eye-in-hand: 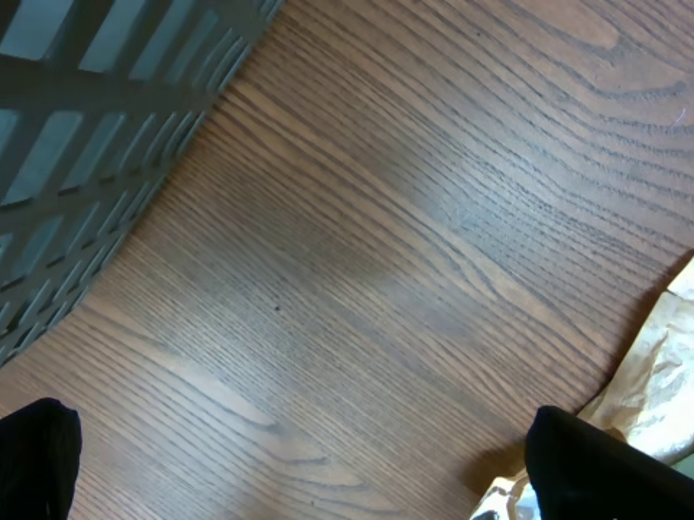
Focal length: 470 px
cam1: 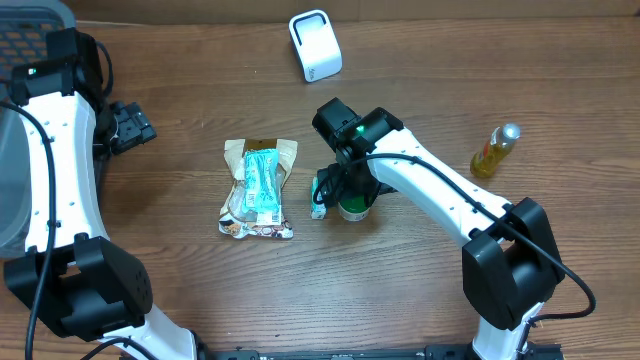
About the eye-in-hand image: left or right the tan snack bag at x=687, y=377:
Right.
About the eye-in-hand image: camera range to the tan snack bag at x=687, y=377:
0.234 m.
